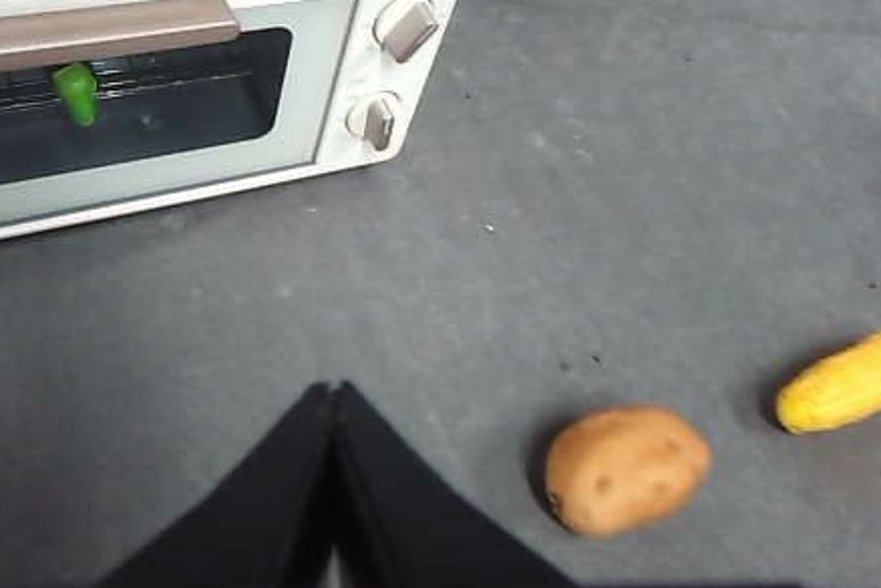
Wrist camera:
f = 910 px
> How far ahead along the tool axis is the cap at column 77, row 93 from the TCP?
approx. 36.4 centimeters
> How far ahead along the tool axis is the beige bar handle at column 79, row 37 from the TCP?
approx. 29.8 centimeters
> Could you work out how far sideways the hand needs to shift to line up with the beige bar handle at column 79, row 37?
left 11.1 centimeters
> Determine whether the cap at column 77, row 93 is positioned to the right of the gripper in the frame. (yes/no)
no
